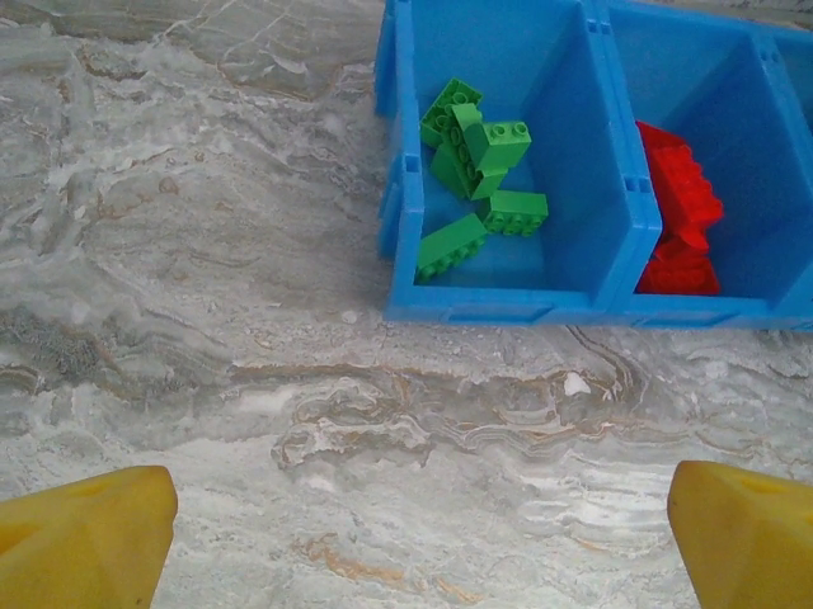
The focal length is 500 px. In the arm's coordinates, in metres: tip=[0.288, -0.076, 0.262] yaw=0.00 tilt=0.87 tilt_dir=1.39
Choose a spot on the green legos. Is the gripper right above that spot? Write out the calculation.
Green legos: pixel (477, 170)
Where the gripper would land: (338, 509)
Offset right in the picture ≈ 0.080 m
Offset up in the picture ≈ 0.223 m
Picture right, in the arm's axes = (cos(yaw), sin(yaw)) = (cos(0.00), sin(0.00)) = (1.000, 0.000)
Picture up, in the arm's axes = (-sin(yaw), cos(yaw)) = (0.000, 1.000)
Move = offset right × picture right + offset up × picture up = 0.080 × (1.000, 0.000) + 0.223 × (0.000, 1.000) = (0.080, 0.223) m
Goal = tip + move = (0.288, -0.076) + (0.080, 0.223) = (0.368, 0.147) m
Length of the move = √(0.080² + 0.223²) = 0.237 m
Lined up (within 0.02 m)? 0.237 ≥ 0.02, so no
